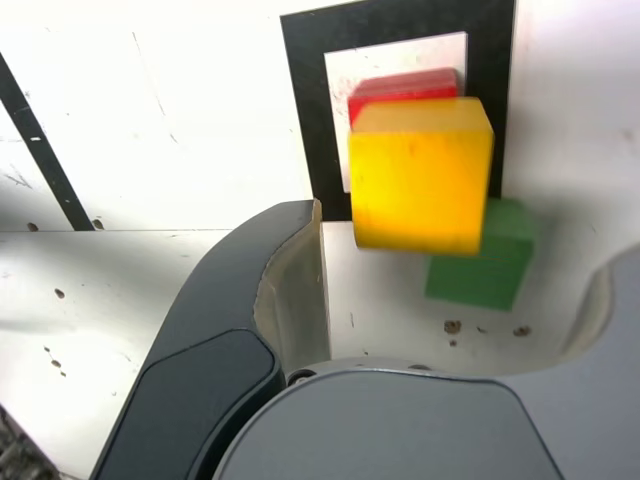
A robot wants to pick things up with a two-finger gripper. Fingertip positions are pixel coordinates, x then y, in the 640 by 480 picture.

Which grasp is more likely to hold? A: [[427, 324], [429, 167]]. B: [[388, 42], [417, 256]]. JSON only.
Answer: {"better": "B", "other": "finger_hits_object"}

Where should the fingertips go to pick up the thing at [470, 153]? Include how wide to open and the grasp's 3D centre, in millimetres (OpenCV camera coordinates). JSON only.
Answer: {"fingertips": [[335, 160], [513, 155]], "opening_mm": 65, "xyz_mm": [39, -31, 147]}

